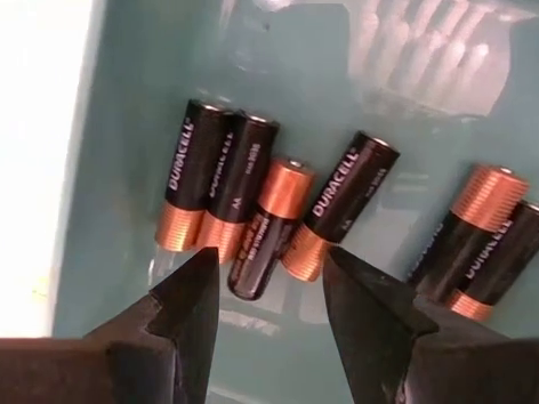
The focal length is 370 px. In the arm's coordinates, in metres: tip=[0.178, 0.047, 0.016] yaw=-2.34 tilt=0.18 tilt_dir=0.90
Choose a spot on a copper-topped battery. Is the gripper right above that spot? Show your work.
Copper-topped battery: at (493, 192)
Going straight down, the gripper lands at: (271, 248)
Offset right in the picture ~ 0.060 m
Offset up in the picture ~ 0.022 m
Picture right, in the arm's axes = (cos(yaw), sin(yaw)) = (cos(-2.34), sin(-2.34)) = (-0.696, -0.718)
Picture up, in the arm's axes = (-sin(yaw), cos(yaw)) = (0.718, -0.696)
Move = offset right * picture right + offset up * picture up = 0.060 * (-0.696, -0.718) + 0.022 * (0.718, -0.696) = (-0.026, -0.058) m
Goal = tip + move = (0.178, 0.047) + (-0.026, -0.058) = (0.152, -0.011) m
Length of the move = sqrt((-0.026)**2 + (-0.058)**2) = 0.064 m
Lined up (within 0.02 m)? 0.064 >= 0.02, so no
